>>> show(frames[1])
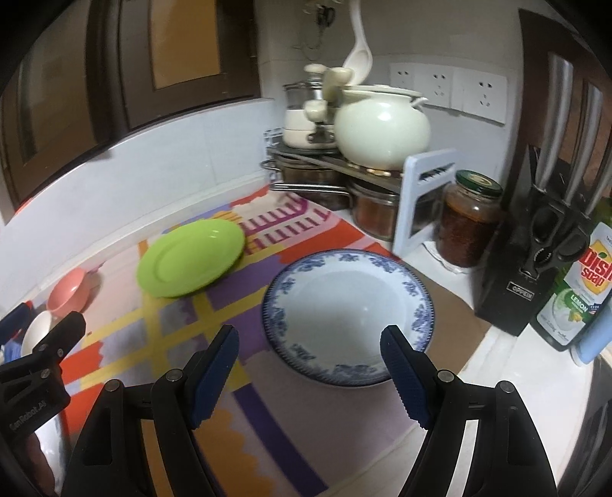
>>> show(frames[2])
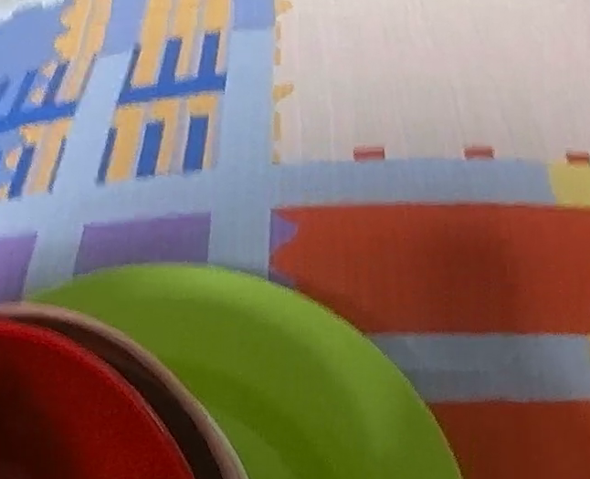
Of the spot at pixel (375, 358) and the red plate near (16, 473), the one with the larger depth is the spot at pixel (375, 358).
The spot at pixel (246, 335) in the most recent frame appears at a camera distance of 7.1in.
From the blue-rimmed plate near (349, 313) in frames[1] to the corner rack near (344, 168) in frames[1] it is 8.7in.
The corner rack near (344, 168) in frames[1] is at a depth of 13.7in.
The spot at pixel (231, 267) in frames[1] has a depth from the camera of 14.7in.
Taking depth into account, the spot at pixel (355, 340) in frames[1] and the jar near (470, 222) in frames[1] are 9.2in apart.
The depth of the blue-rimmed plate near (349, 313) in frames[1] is 11.4in.
